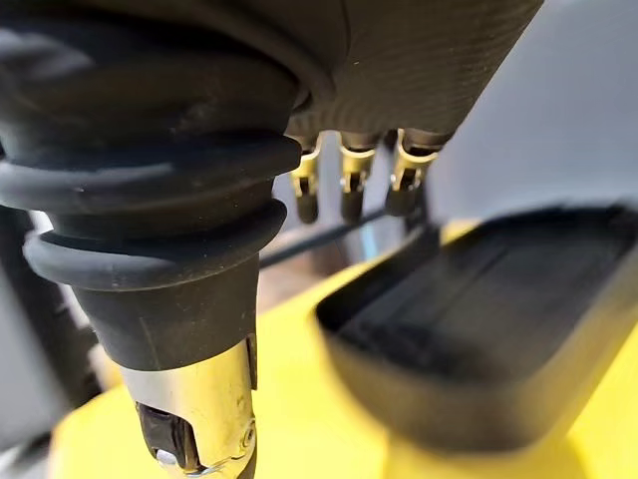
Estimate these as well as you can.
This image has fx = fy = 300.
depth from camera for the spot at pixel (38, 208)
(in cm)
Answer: It's roughly 4.3 centimetres from the lens.
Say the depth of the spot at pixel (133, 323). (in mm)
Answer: Looks like 57 millimetres.
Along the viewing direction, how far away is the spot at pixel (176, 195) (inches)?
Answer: It's about 1.7 inches away.
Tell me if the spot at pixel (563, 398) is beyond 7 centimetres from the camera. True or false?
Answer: True.
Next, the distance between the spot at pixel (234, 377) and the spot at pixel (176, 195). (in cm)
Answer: approx 4.6 centimetres
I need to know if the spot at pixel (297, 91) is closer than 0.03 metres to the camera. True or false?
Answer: False.
